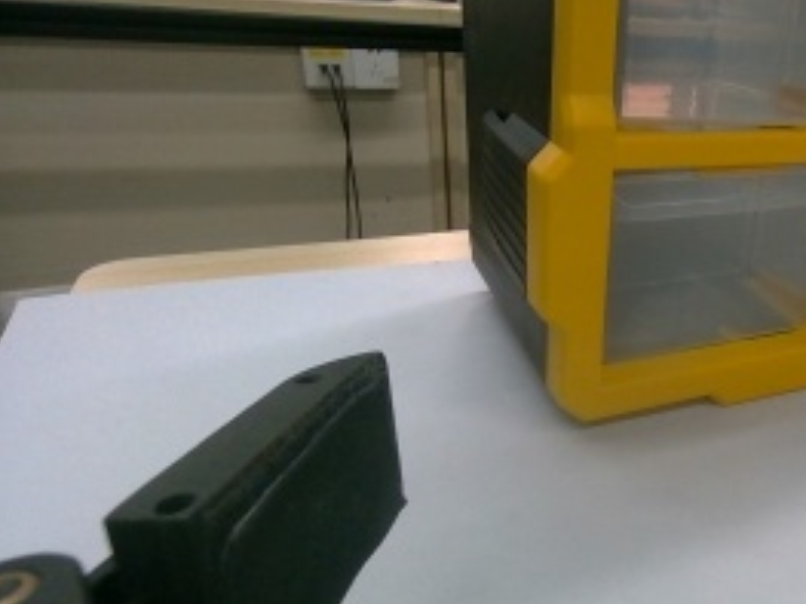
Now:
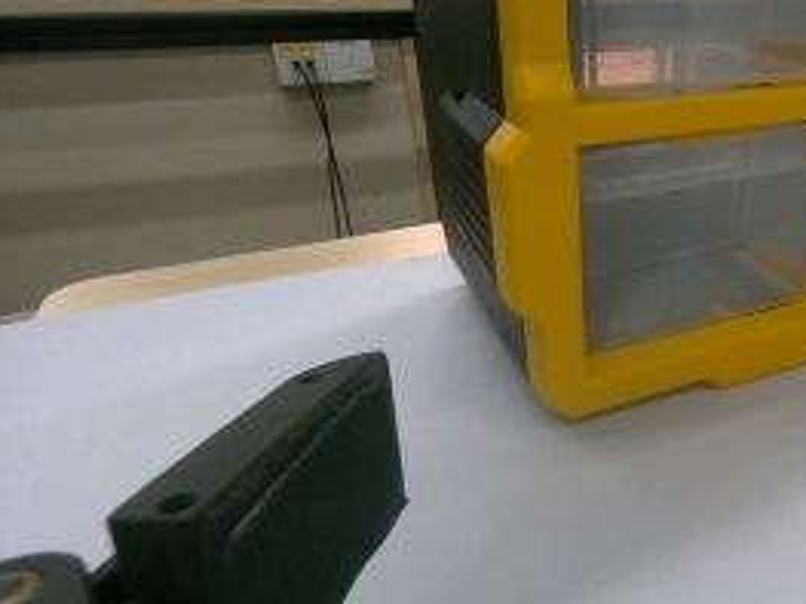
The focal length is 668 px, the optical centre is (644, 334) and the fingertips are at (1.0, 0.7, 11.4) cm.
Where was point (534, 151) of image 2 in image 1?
[575, 172]
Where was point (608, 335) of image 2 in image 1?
[622, 347]
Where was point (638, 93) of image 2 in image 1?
[668, 126]
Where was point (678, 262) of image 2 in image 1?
[691, 284]
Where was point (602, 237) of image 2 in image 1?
[626, 255]
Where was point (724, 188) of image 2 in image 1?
[739, 219]
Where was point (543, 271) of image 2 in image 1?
[572, 281]
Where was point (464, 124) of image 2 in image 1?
[507, 141]
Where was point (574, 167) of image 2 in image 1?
[609, 189]
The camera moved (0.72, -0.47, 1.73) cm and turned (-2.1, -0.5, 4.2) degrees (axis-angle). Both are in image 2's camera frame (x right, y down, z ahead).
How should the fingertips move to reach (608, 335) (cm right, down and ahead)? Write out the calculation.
Match in image 1: (622, 347)
Lens distortion: small
Corrected for the turn = (622, 347) rotated by (2.1, 0.5, -4.2) degrees = (628, 324)
Shift in x = 628 - 608 = 20 px
Pixels from centre = 628 - 644 = -16 px
Depth = (focal length * move right - pixels from centre * move ahead) / shift = (668 * 0.72 - (-16) * 1.73) / 20 = (480.96 - (-27.68)) / 20 = 508.64 / 20 = 25.4 cm
Right of the camera = (x - centre x) * depth / focal length = (608 - 644) * 25.4 / 668 = -1.4 cm
Down from the camera = (y - centre y) * depth / focal length = (335 - 334) * 25.4 / 668 = 0.0 cm
Offset = (right, down, depth) - fingertips = (-1.4, 0.0, 25.4) - (1.0, 0.7, 11.4) = (-2.4, -0.7, 14.0) cm
Is that point where the fingertips would close? no
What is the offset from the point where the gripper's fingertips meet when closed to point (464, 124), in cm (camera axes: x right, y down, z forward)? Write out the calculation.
Match in image 1: (507, 141)
Lens distortion: small
Corrected for the turn = (507, 141) rotated by (2.1, 0.5, -4.2) degrees = (497, 125)
Shift in x = 497 - 464 = 33 px
Pixels from centre = 497 - 644 = -147 px
Depth = (focal length * move right - pixels from centre * move ahead) / shift = (668 * 0.72 - (-147) * 1.73) / 33 = (480.96 - (-254.31)) / 33 = 735.27 / 33 = 22.3 cm
Right of the camera = (x - centre x) * depth / focal length = (464 - 644) * 22.3 / 668 = -6.0 cm
Down from the camera = (y - centre y) * depth / focal length = (124 - 334) * 22.3 / 668 = -7.0 cm
Offset = (right, down, depth) - fingertips = (-6.0, -7.0, 22.3) - (1.0, 0.7, 11.4) = (-7.0, -7.7, 10.9) cm
Is that point where the fingertips would close? no
